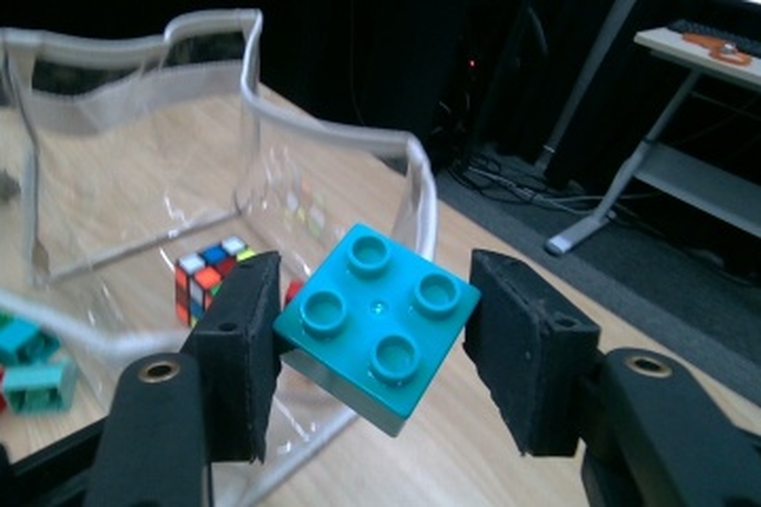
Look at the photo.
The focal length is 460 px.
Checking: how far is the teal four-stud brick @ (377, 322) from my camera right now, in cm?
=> 8.8 centimetres
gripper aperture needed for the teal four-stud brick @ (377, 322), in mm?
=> 30 millimetres
